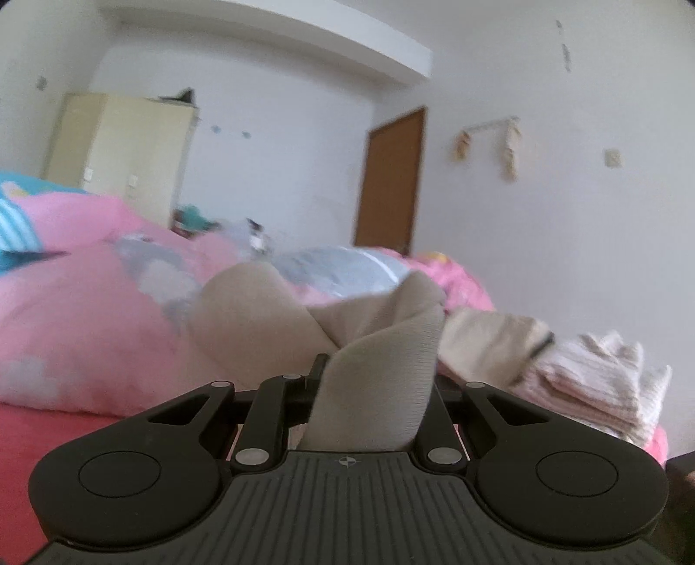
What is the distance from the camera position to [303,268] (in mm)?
663

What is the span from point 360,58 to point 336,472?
2836mm

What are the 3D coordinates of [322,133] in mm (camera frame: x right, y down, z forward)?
(-235, -1427, 2774)

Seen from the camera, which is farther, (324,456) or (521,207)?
(521,207)

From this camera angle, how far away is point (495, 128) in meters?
1.68

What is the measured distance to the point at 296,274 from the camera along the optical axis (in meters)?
0.64

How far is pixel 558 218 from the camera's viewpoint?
133.8 cm

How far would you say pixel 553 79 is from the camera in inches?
51.05

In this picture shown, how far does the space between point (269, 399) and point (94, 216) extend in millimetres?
621

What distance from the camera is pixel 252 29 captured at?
79.41 inches

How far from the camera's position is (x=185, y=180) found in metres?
2.26

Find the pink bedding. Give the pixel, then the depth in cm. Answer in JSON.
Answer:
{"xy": [87, 313], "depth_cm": 34.0}

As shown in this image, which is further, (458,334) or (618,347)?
(458,334)

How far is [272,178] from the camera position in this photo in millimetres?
2622

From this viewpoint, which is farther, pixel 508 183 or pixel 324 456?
pixel 508 183

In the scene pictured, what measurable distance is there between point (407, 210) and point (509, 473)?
2.45 m

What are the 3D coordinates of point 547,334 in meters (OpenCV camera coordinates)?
(0.412, 0.096, 0.579)

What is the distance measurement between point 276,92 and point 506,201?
215.8cm
